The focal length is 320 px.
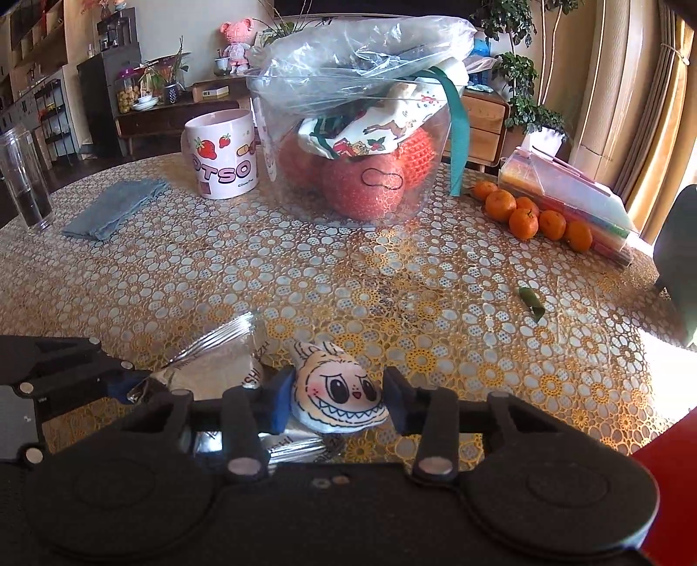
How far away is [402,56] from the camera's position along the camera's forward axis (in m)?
0.234

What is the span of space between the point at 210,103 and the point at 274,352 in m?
1.873

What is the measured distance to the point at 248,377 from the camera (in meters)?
0.138

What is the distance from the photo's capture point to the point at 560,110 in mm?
1133

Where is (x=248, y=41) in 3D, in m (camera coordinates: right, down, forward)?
(-0.563, -1.559, 1.463)

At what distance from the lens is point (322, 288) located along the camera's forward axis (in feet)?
0.826

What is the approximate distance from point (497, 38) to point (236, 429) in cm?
178.9

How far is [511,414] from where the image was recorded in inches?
3.15

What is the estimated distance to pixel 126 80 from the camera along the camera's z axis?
1.539 meters

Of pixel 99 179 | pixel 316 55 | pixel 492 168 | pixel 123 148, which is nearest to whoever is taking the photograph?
pixel 316 55

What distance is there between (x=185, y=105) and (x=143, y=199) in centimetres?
170.7

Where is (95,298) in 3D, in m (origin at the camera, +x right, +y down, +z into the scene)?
(-0.229, 0.001, 0.239)

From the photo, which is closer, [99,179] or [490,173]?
[99,179]

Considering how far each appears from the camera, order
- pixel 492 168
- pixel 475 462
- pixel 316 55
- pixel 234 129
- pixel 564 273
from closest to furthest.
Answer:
1. pixel 475 462
2. pixel 316 55
3. pixel 564 273
4. pixel 234 129
5. pixel 492 168

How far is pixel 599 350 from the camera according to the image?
0.677 feet

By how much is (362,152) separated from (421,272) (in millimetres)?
120

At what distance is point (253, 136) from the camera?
336mm

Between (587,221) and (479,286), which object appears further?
(587,221)

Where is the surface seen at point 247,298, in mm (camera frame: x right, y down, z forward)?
(-72, 1, 242)

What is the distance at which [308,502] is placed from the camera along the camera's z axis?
48mm

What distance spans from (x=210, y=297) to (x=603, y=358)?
12.89 inches

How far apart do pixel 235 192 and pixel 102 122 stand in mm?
2541

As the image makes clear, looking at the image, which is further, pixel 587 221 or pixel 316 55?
pixel 587 221
